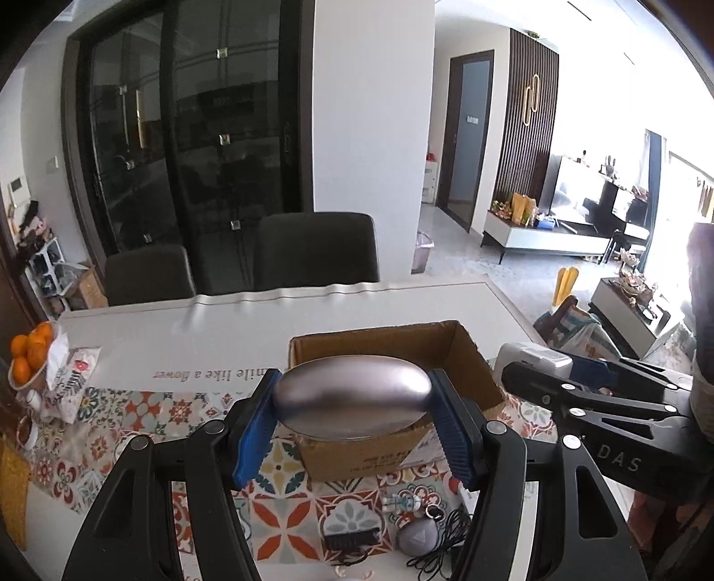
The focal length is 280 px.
Find the real distance, not the image one, between pixel (348,95) and pixel (562,130). [m] Tell me briefly.
My estimate is 2.48 meters.
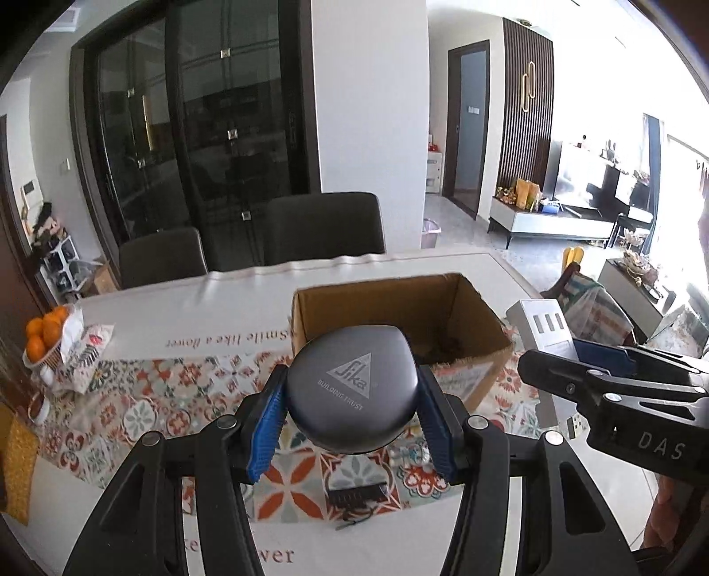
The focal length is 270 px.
Find the real distance, not the image one, between pixel (219,240) and pixel (524,134). [m] Tell me briefly.
My estimate is 2.85 meters.
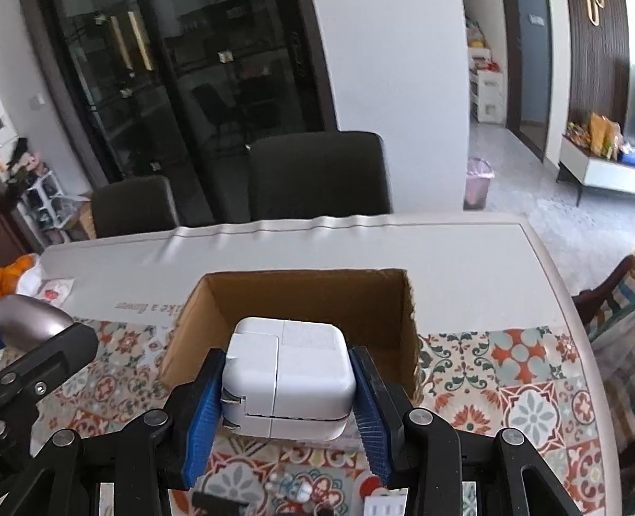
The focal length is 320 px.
Find the real distance, not the image one, between pixel (529,279) and pixel (189,350). [m] Tell me briefly.
My estimate is 0.54 meters.
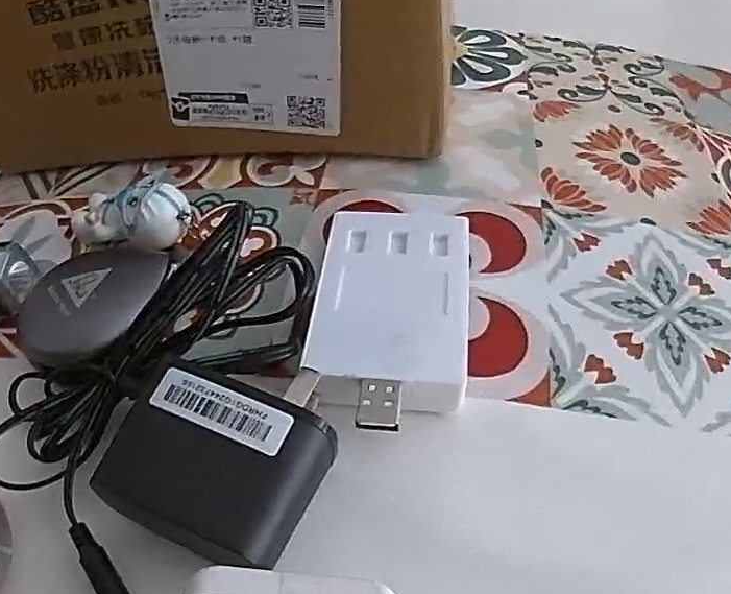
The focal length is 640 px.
Find the real distance, not the image one, between pixel (461,393) and pixel (717,414). [m] Tell me briefly.
My estimate is 0.09 meters.
